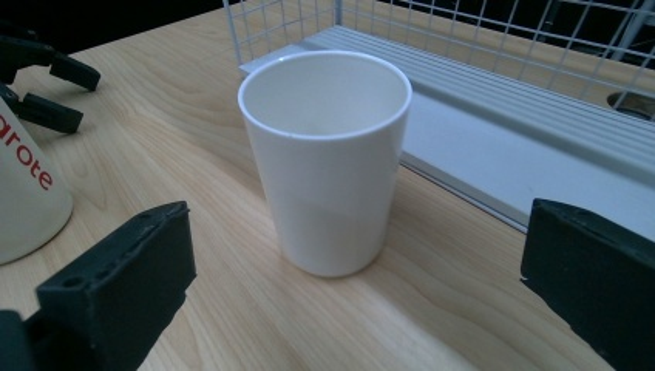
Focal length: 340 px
* **the cup at pixel (323,99)_width:** 6 cm
* **the cup at pixel (323,99) estimated length:** 12 cm
